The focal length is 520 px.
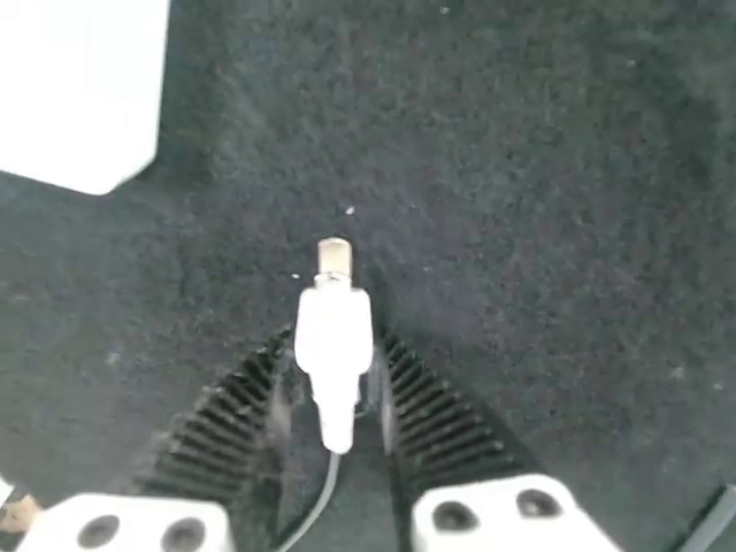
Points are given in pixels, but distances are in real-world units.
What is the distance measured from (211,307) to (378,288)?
0.038m

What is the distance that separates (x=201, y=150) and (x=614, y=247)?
8.4cm

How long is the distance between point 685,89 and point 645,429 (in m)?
0.082

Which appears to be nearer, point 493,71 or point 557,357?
point 493,71

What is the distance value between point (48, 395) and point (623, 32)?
0.489 ft

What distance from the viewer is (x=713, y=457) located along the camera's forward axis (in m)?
0.134

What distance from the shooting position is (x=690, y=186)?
10.0cm

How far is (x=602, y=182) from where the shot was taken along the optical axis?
0.100 metres

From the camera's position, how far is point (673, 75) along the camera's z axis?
91 millimetres

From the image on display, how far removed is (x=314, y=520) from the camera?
15.2 centimetres

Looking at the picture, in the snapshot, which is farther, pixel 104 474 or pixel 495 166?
pixel 104 474

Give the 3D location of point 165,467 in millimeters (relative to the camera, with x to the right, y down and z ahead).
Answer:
(-32, 32, 85)

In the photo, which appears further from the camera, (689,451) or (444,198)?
(689,451)

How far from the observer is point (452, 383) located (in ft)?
0.346

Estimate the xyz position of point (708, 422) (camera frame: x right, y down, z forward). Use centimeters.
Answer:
(8.5, 3.8, 12.8)

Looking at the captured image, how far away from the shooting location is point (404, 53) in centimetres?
9.1

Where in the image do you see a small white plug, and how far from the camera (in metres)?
(332, 328), 0.107 metres

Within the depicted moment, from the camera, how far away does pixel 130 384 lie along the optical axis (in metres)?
0.130
